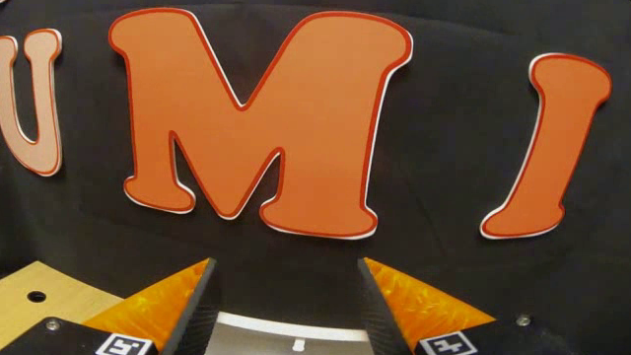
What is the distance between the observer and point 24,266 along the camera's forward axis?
18.26 inches

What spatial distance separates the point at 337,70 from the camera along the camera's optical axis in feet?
0.920

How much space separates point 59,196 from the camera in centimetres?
39.0

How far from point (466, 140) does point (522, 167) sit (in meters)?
0.081

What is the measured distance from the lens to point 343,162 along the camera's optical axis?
317mm

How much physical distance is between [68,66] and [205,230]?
0.988 feet

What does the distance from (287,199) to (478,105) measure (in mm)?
223

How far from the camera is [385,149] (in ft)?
1.014

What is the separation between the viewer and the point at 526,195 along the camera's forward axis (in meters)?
0.316

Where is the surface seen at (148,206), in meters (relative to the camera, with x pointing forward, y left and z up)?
(0.363, 0.205, -0.044)

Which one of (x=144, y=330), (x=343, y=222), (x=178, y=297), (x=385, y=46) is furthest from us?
(x=343, y=222)

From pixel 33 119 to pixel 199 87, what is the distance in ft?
1.008

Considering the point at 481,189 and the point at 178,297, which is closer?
the point at 178,297

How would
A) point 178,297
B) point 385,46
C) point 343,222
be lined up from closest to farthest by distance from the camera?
point 178,297 → point 385,46 → point 343,222

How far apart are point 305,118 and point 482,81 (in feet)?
0.592

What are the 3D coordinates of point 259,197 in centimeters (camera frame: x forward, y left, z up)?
(34.1, 5.8, -2.4)

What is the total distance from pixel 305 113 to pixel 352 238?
0.525ft

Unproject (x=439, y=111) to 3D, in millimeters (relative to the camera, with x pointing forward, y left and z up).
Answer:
(290, -120, 69)

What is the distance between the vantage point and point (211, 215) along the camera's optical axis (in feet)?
1.177

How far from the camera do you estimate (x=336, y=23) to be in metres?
0.263

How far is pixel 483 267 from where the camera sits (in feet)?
1.177

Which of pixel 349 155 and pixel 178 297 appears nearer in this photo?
pixel 178 297

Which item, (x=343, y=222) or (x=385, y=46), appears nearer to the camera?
(x=385, y=46)
